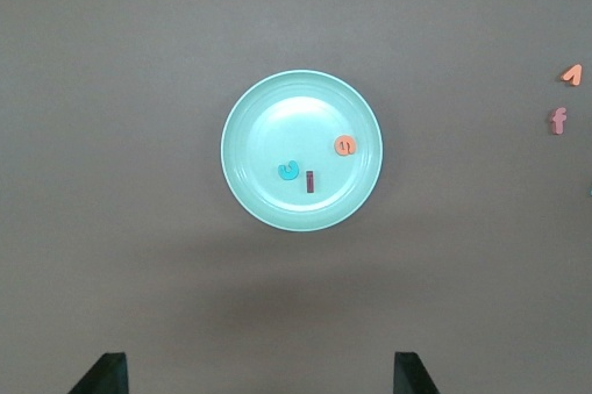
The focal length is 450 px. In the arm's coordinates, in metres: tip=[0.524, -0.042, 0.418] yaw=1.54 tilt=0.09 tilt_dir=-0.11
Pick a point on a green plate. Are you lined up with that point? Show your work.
Green plate: pixel (283, 128)
Where the gripper would land: (285, 184)
Error right in the picture: about -0.001 m
Error up in the picture: about 0.071 m
Picture right, in the arm's axes = (cos(yaw), sin(yaw)) = (cos(1.54), sin(1.54)) = (0.031, 1.000)
Picture up, in the arm's axes = (-sin(yaw), cos(yaw)) = (-1.000, 0.031)
Move = error right * picture right + error up * picture up = -0.001 * (0.031, 1.000) + 0.071 * (-1.000, 0.031) = (-0.071, 0.001) m
New position = tip + move = (0.524, -0.042) + (-0.071, 0.001) = (0.453, -0.041) m
Length of the move = sqrt((-0.071)^2 + 0.001^2) = 0.071 m
Lined up (within 0.02 m)? 0.071 >= 0.02, so no
